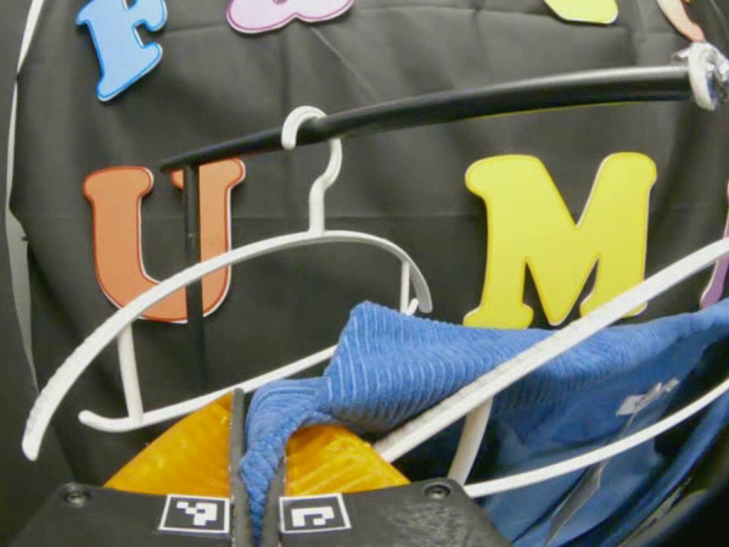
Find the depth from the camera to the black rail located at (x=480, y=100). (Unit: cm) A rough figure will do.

16

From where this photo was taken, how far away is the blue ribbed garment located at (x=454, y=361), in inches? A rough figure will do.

5

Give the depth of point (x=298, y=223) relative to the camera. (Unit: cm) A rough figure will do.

53

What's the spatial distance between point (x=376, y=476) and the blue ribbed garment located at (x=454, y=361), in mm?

52

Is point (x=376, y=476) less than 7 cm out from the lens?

no

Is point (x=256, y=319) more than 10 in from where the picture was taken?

yes

